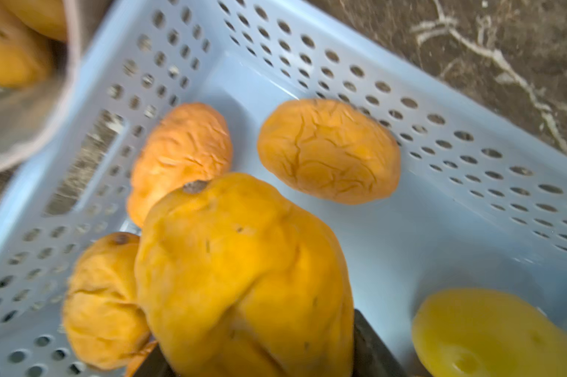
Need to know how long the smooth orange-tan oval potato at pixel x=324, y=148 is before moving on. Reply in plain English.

The true length of the smooth orange-tan oval potato at pixel x=324, y=148, not its pixel size, is 8.6 centimetres.

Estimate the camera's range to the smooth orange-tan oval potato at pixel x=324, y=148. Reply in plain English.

The smooth orange-tan oval potato at pixel x=324, y=148 has a depth from the camera of 14.1 centimetres.

